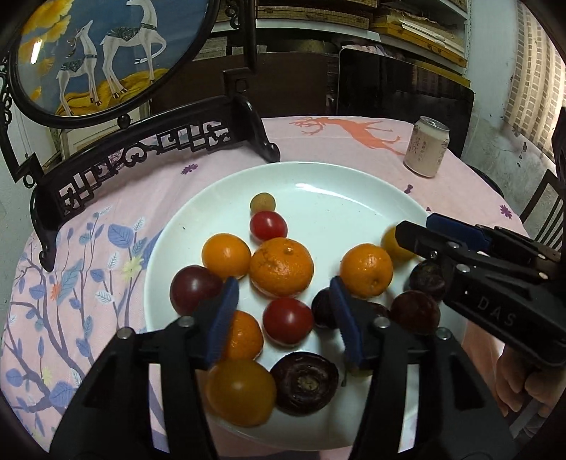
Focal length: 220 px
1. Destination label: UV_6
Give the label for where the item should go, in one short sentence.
The item should go to UV_6.
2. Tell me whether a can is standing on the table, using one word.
Yes
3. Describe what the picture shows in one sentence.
Round tomato-like fruits in red, orange and dark shades sit in a white dish on a pink patterned tablecloth, with black gripper fingers reaching over them.
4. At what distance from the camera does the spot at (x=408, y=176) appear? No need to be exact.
The depth is 293 mm.
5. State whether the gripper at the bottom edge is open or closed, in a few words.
The gripper is open.
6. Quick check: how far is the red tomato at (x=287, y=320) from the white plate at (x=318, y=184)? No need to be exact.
160 mm
